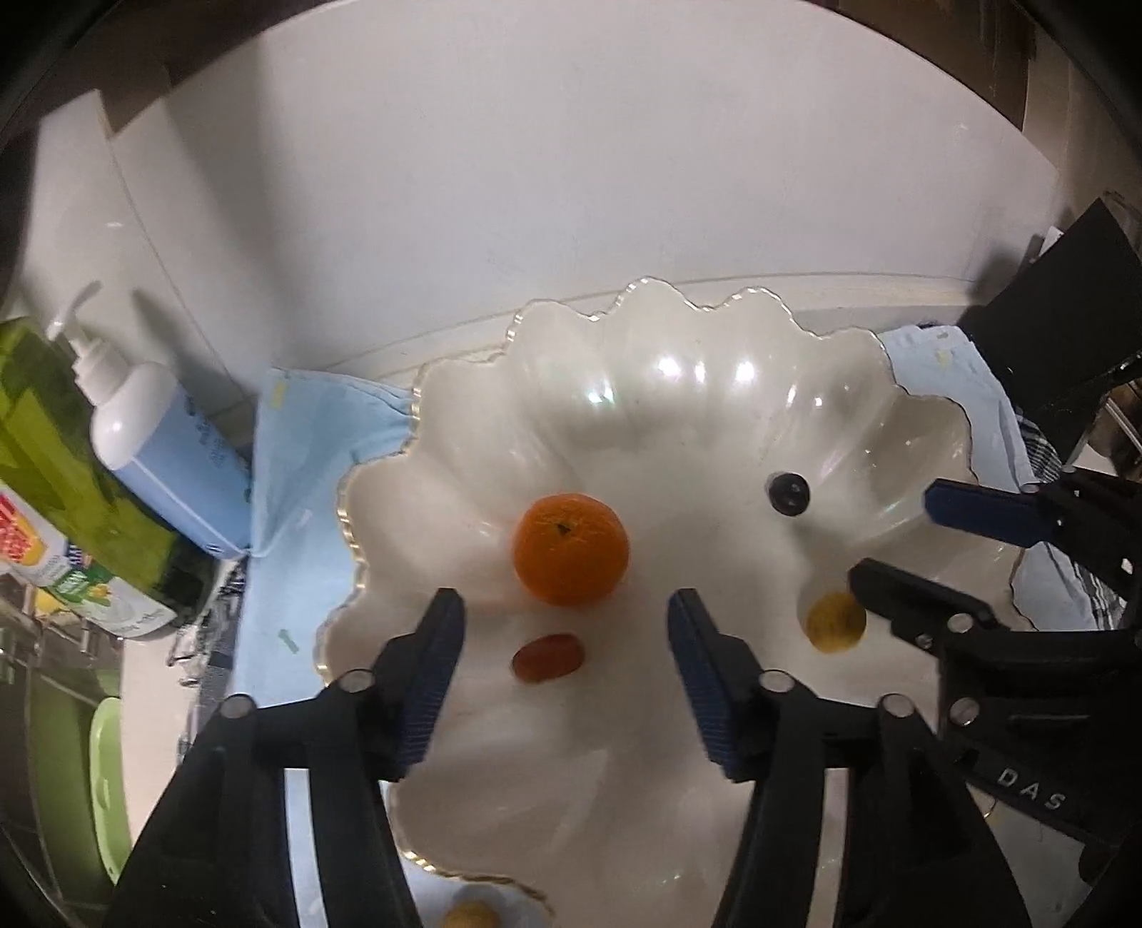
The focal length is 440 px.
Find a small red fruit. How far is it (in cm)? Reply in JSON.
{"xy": [548, 657], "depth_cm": 16.1}
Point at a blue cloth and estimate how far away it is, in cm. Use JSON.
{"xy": [307, 457], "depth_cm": 21.5}
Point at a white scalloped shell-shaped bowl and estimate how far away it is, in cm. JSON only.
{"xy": [714, 343], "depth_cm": 21.6}
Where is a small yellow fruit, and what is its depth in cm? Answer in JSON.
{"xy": [834, 622], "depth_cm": 14.2}
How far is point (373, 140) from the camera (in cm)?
12.8
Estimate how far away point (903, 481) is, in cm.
17.2
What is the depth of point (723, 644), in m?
0.09
